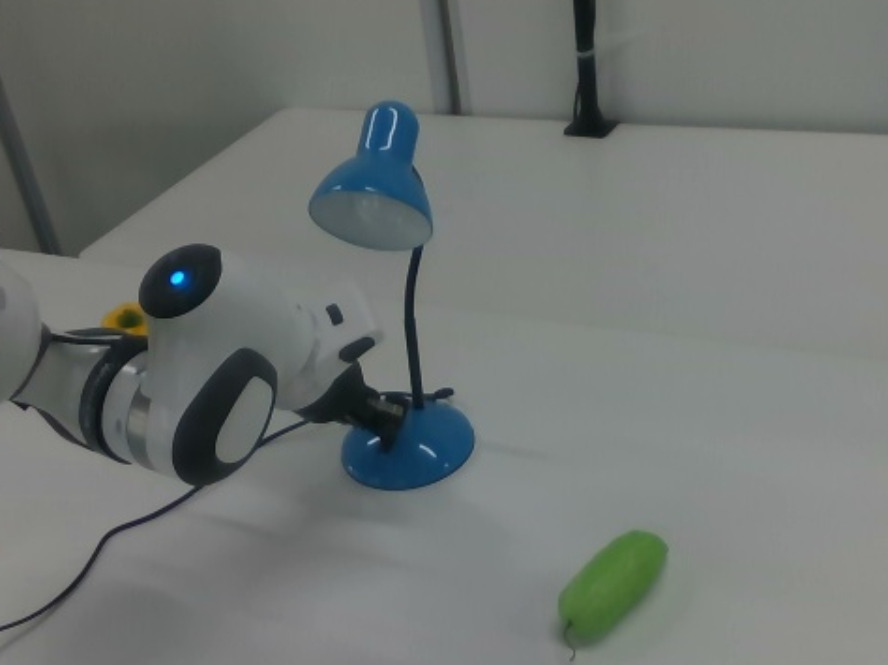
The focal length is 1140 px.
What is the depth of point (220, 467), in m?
0.867
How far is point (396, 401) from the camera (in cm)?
105.3
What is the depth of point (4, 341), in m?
0.668
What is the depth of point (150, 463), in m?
0.867
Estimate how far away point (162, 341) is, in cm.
84.3
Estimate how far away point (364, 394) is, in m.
1.030
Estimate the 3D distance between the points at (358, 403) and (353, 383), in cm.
2.7
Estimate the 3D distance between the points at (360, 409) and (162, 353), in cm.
24.3
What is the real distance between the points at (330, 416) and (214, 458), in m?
0.176
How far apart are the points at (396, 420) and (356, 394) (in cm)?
4.8
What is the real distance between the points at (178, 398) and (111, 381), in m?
0.070
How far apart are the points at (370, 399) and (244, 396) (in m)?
0.199
